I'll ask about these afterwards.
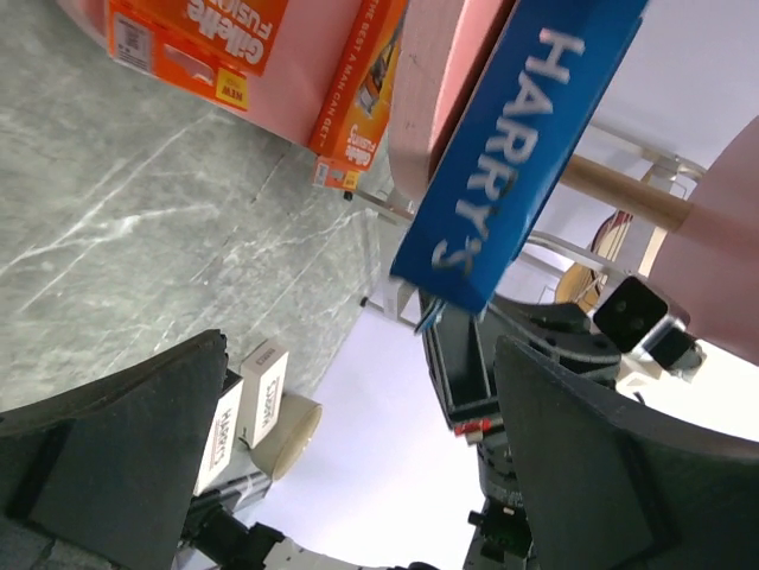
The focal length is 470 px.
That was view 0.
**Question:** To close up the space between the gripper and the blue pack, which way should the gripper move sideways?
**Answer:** right

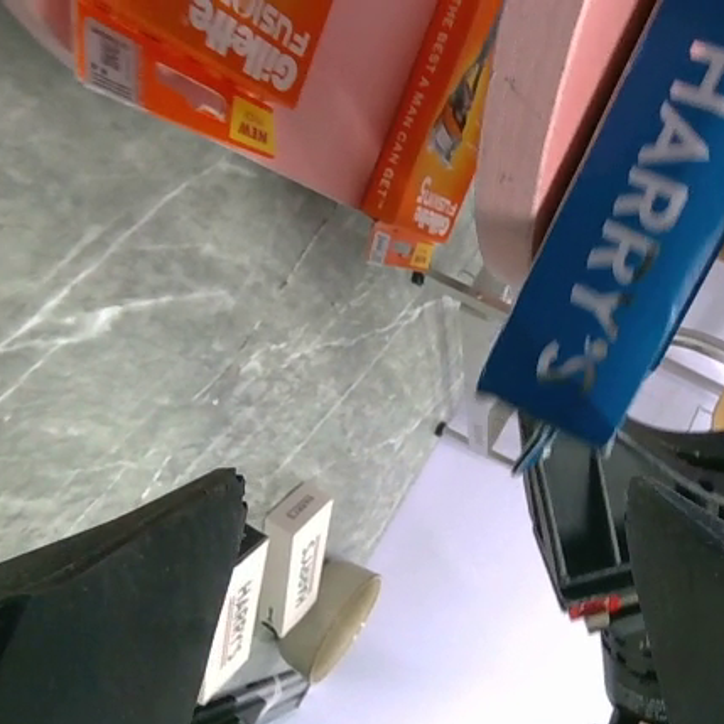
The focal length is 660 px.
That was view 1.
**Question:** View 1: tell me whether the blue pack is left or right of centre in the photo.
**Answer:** right

